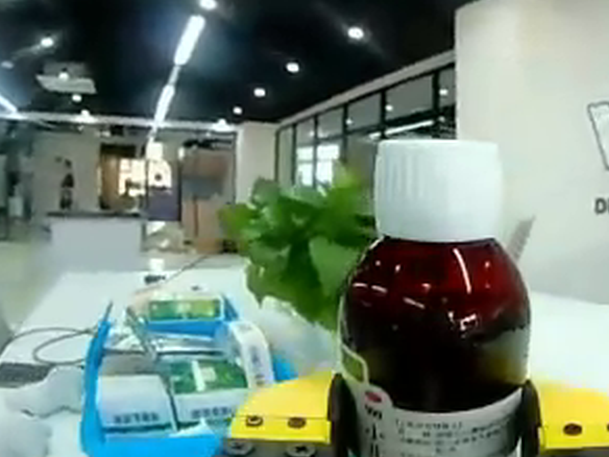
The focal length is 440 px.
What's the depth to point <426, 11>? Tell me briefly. Approximately 3.5 meters.
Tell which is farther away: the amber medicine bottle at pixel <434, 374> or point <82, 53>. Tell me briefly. It's point <82, 53>.
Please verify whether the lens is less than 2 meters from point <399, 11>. Nope
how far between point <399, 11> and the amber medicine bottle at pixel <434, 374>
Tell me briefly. roughly 4.1 meters
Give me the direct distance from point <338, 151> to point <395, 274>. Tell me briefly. It's about 6.1 meters.
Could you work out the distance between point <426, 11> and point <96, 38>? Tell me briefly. I'd say 3.8 meters.
